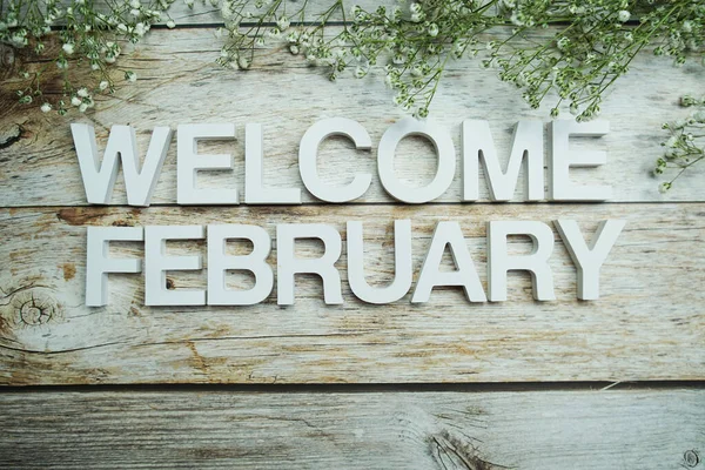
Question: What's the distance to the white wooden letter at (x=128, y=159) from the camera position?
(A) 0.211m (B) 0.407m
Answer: (B)

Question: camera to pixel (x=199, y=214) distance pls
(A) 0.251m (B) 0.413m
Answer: (B)

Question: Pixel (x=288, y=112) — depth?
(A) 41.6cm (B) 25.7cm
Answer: (A)

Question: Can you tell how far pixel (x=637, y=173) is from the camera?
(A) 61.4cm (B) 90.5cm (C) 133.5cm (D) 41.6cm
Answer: (D)

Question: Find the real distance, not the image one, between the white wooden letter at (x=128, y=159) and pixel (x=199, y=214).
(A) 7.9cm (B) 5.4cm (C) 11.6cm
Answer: (B)

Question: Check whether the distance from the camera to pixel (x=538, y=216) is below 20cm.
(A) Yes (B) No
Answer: (B)

